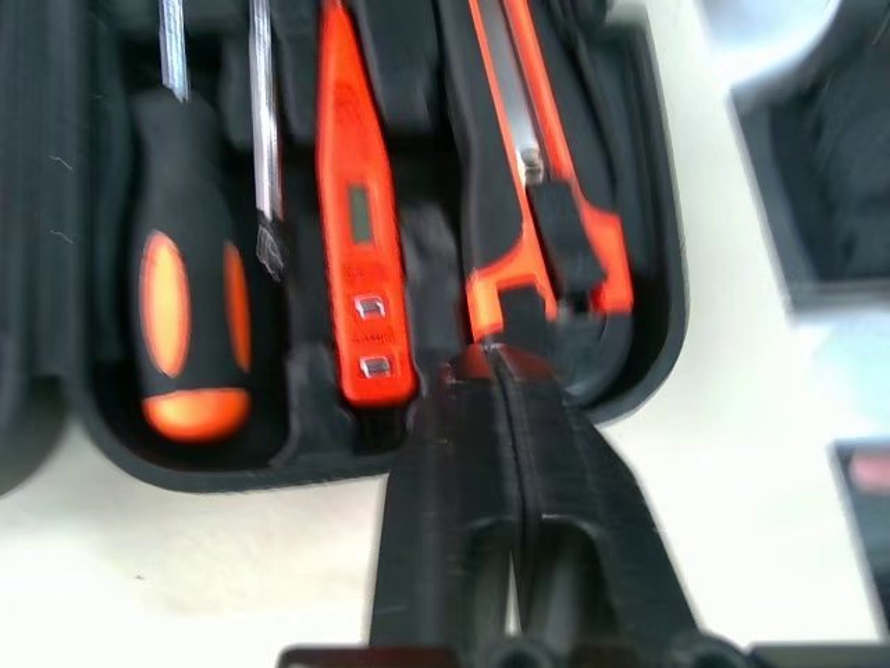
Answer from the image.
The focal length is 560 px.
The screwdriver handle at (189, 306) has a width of 0.9 in.
